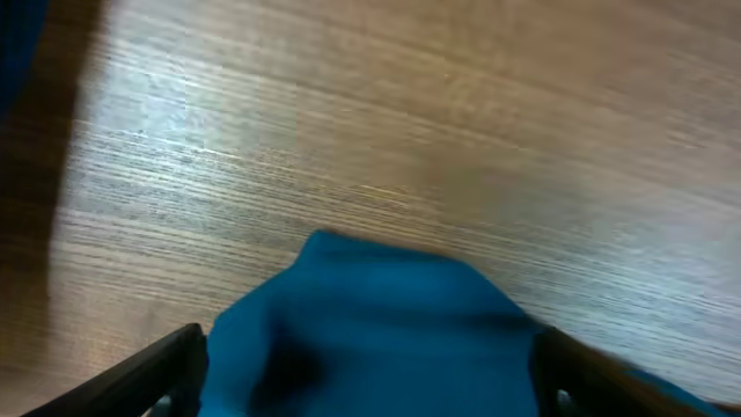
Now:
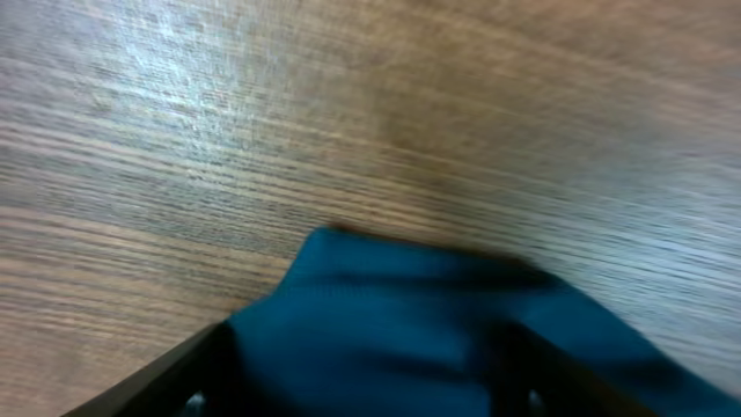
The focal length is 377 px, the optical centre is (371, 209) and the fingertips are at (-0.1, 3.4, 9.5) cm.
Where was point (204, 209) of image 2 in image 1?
[245, 221]
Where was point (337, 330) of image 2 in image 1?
[326, 297]
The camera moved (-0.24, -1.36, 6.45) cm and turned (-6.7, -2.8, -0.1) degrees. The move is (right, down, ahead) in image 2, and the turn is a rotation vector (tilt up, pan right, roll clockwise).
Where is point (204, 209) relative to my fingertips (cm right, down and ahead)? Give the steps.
Same point in image 1: (245, 221)
Lens distortion: small
With the camera's turn undone = (245, 221) rotated by (6.7, 2.8, 0.1) degrees = (265, 177)
Disparity in x = 265 − 204 = 61 px
Pixels from centre = 265 − 371 = -106 px
Depth = (focal length × move right − pixels from centre × move ahead) / disparity = (377 × (-0.24) − (-106) × 6.45) / 61 = (-90.48 − (-683.7)) / 61 = 593.22 / 61 = 9.7 cm
Right of the camera = (x − centre x) × depth / focal length = (204 − 371) × 9.7 / 377 = -4.3 cm
Down from the camera = (y − centre y) × depth / focal length = (209 − 209) × 9.7 / 377 = 0.0 cm
Offset = (right, down, depth) − fingertips = (-4.3, 0.0, 9.7) − (-0.1, 3.4, 9.5) = (-4.2, -3.4, 0.2) cm
Would closing now pinch that exact spot? no
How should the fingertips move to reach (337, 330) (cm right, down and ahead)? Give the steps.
Same point in image 1: (326, 297)
Lens distortion: small
With the camera's turn undone = (326, 297) rotated by (6.7, 2.8, 0.1) degrees = (345, 251)
Disparity in y = 251 − 330 = -79 px
Pixels from centre = 251 − 209 = 42 px
Depth = (focal length × move down − pixels from centre × move ahead) / disparity = (377 × (-1.36) − 42 × 6.45) / (-79) = (-512.72 − 270.9) / (-79) = -783.62 / (-79) = 9.9 cm
Right of the camera = (x − centre x) × depth / focal length = (337 − 371) × 9.9 / 377 = -0.9 cm
Down from the camera = (y − centre y) × depth / focal length = (330 − 209) × 9.9 / 377 = 3.2 cm
Offset = (right, down, depth) − fingertips = (-0.9, 3.2, 9.9) − (-0.1, 3.4, 9.5) = (-0.8, -0.2, 0.4) cm
Would closing now pinch that exact spot? yes
